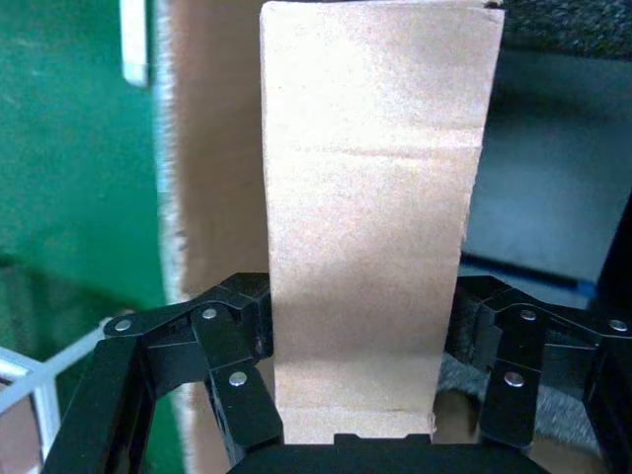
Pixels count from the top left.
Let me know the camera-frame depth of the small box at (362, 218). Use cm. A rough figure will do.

Approximately 12 centimetres.

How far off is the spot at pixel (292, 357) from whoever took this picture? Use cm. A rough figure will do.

Approximately 14 centimetres.

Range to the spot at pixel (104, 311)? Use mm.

Approximately 1411 millimetres.

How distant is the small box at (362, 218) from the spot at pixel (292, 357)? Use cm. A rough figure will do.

Approximately 5 centimetres.

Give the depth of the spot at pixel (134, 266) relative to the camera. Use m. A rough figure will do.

Approximately 1.28 metres.

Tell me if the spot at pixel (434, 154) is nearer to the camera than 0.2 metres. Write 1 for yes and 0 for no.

1

